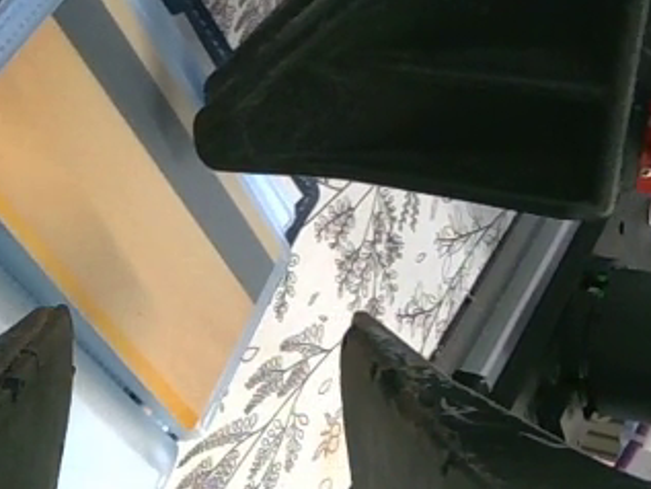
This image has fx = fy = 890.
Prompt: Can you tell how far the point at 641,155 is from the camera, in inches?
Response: 6.4 inches

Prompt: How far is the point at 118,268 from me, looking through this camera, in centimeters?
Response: 17.3 centimeters

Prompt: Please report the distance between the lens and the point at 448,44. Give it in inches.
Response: 6.3 inches

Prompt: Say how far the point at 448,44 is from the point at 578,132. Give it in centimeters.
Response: 2.7 centimeters

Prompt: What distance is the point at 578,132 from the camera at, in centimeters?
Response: 16.0 centimeters

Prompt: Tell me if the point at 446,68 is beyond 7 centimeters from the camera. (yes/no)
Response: yes

